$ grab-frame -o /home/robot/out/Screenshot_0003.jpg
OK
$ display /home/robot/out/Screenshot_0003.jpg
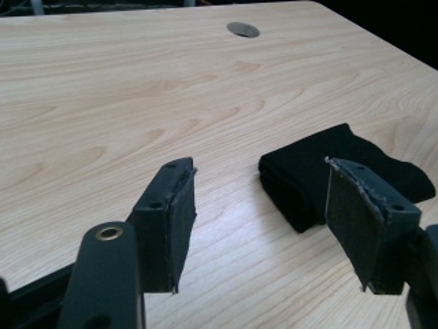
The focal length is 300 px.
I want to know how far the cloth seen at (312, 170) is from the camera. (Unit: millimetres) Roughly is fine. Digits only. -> 211
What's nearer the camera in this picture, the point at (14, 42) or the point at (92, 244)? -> point at (92, 244)
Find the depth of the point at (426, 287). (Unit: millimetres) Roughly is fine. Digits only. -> 62
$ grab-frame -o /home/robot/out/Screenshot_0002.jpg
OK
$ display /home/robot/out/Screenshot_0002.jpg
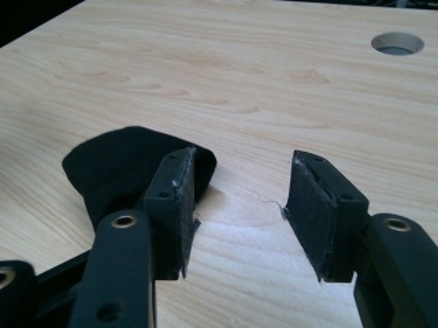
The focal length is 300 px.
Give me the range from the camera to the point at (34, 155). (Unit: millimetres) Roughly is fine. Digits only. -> 283
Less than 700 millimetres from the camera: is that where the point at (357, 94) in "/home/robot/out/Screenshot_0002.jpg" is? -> Yes
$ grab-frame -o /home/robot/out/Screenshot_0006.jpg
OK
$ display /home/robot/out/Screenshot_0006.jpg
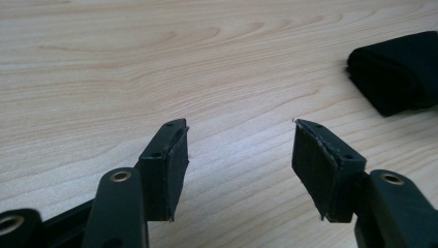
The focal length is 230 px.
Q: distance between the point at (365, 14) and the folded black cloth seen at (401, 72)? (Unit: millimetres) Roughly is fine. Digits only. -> 160
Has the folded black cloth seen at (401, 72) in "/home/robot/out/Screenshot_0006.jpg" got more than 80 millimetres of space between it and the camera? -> Yes
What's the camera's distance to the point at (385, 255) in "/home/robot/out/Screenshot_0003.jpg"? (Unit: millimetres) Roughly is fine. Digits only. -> 70
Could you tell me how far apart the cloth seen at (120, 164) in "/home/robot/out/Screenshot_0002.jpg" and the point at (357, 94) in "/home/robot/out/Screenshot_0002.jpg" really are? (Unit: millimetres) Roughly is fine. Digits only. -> 213
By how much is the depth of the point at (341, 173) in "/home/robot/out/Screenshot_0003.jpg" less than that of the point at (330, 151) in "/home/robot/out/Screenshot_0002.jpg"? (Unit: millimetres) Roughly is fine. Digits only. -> 139
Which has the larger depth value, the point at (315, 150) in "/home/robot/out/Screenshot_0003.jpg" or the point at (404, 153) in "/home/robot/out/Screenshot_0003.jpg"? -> point at (404, 153) in "/home/robot/out/Screenshot_0003.jpg"
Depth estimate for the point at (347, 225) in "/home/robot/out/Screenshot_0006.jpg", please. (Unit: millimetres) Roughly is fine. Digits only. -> 123
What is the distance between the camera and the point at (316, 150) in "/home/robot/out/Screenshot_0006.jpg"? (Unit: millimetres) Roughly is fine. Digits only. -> 81
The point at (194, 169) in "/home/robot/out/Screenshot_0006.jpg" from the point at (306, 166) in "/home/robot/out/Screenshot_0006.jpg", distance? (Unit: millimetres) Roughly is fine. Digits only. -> 63
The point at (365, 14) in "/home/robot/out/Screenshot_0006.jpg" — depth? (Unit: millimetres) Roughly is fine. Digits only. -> 283
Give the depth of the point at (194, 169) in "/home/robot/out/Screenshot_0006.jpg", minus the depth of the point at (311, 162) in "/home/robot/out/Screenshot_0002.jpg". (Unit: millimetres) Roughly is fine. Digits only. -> 41
